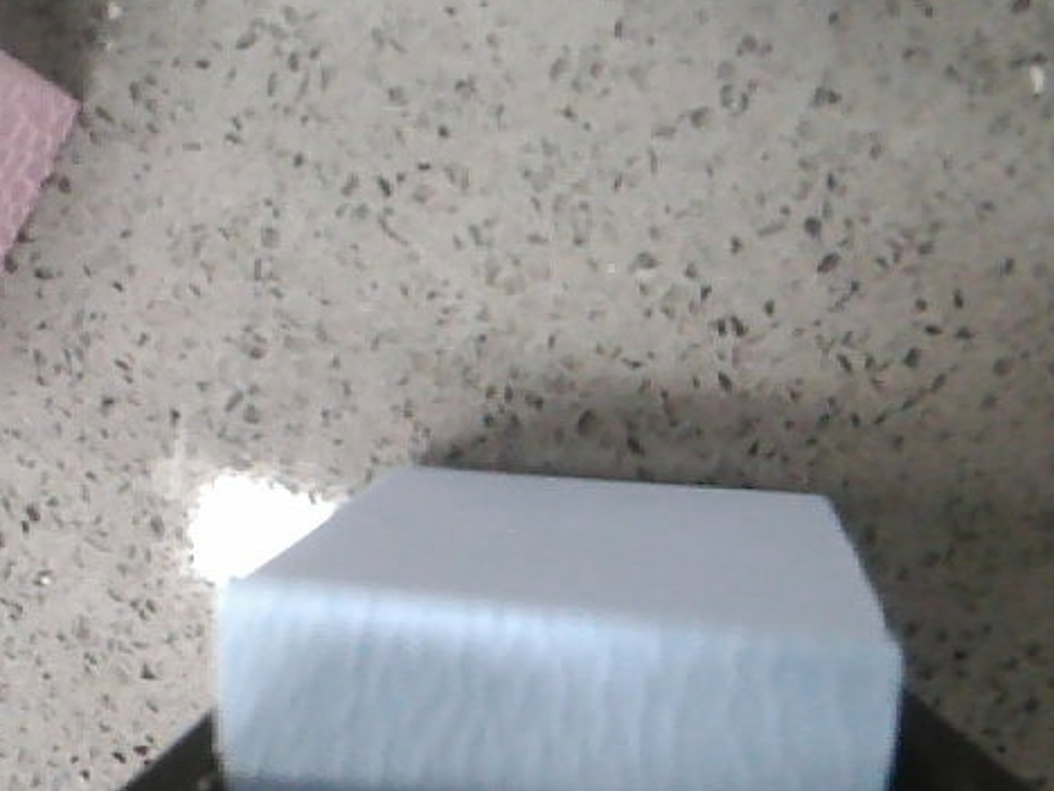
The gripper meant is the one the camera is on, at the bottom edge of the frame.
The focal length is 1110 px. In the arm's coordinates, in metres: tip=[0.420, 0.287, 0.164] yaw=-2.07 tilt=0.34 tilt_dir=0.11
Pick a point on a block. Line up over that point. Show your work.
Block: at (550, 722)
Going straight down, the gripper lands at: (582, 771)
Error right in the image ≈ 0.000 m
Error up in the image ≈ 0.012 m
Image right, in the arm's axes = (cos(yaw), sin(yaw)) = (cos(-2.07), sin(-2.07)) = (-0.479, -0.878)
Image up, in the arm's axes = (-sin(yaw), cos(yaw)) = (0.878, -0.479)
Move = error right × image right + error up × image up = 0.000 × (-0.479, -0.878) + 0.012 × (0.878, -0.479) = (0.011, -0.006) m
Target = tip + move = (0.420, 0.287) + (0.011, -0.006) = (0.431, 0.281) m
Length of the move = √(0.011² + (-0.006)²) = 0.013 m
Already lined up (within 0.02 m)? 0.013 < 0.02, so yes
